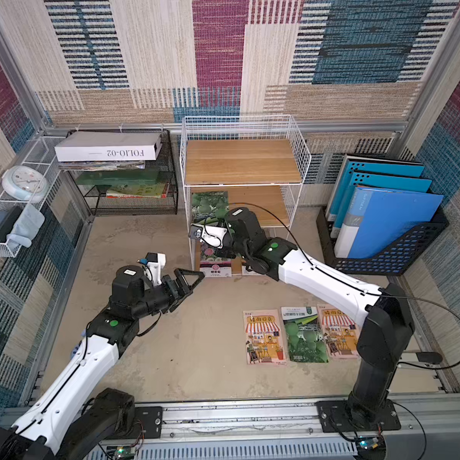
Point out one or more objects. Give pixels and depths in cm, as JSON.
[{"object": "green book in tray", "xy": [120, 177], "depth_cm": 97.1}, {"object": "white folio box", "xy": [148, 144], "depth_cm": 80.3}, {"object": "black file holder", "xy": [390, 260], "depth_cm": 95.8}, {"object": "red green book", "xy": [139, 190], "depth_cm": 102.3}]
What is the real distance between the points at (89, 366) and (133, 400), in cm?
26.8
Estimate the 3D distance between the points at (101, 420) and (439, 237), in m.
1.007
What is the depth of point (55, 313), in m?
1.003
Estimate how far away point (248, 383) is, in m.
0.813
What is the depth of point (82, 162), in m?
0.812
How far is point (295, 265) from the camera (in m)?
0.565
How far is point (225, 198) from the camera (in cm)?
91.5
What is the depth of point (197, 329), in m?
0.912
